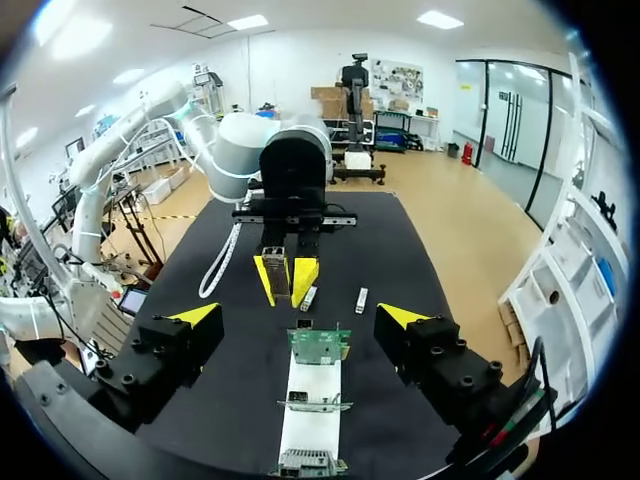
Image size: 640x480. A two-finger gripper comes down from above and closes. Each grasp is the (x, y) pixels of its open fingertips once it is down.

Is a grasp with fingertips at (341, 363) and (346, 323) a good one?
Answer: Yes

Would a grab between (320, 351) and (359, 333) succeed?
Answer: No

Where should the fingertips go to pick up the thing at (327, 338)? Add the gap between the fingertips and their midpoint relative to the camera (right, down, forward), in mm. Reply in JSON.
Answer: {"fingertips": [[337, 323], [340, 362]], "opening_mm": 49, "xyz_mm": [37, 122, 210]}

